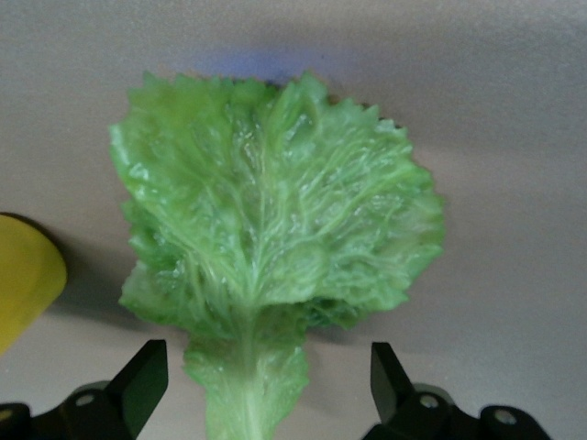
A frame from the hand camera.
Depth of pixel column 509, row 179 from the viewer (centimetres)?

Somewhere near 12.2 cm.

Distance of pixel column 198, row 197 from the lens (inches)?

Close to 4.5 in.

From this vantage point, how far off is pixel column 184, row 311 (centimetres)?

I'd say 13.8 cm.

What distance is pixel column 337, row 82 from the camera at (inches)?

Around 4.4 in.

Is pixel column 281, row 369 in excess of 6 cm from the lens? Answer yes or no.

Yes.

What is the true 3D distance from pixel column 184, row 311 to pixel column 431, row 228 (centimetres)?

Approximately 9.8 cm.

